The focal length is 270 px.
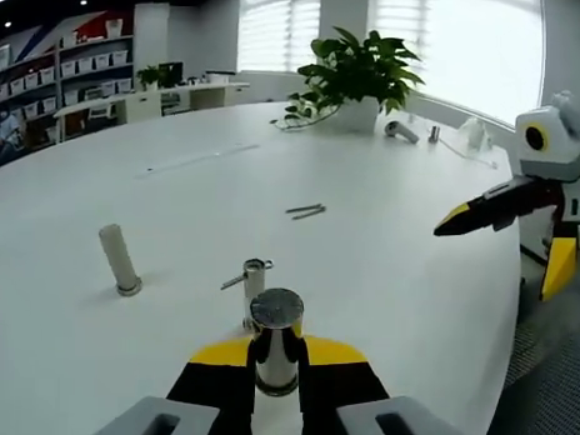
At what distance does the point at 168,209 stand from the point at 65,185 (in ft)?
0.91

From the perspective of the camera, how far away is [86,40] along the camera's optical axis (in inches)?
109.07

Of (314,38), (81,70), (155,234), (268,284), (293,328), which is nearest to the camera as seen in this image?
(293,328)

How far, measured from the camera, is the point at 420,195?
43.1 cm

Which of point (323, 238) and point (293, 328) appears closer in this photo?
point (293, 328)

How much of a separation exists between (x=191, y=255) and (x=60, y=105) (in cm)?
508.6

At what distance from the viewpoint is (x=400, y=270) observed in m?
0.26

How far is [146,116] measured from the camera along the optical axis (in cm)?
238.7

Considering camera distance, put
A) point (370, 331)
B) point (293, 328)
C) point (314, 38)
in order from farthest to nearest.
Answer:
point (314, 38)
point (370, 331)
point (293, 328)

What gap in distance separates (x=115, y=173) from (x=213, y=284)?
36.2 cm

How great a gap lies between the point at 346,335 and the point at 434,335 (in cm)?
8.1

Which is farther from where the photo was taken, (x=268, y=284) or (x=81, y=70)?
(x=81, y=70)

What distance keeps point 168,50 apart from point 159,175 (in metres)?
5.22

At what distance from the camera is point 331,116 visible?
0.85 metres

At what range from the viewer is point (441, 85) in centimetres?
185.2

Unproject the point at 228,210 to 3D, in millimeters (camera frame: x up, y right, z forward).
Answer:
(9, -79, 334)

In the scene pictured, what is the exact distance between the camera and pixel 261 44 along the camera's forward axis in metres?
3.21

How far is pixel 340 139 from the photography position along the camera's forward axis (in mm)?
713

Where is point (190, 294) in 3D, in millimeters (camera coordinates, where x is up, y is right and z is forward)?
(-67, -85, 210)

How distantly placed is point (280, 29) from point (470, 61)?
242.7 cm

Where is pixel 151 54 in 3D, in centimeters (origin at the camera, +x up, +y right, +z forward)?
(310.5, -253.1, 377.6)

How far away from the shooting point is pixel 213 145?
0.58 meters

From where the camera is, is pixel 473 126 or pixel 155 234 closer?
pixel 155 234
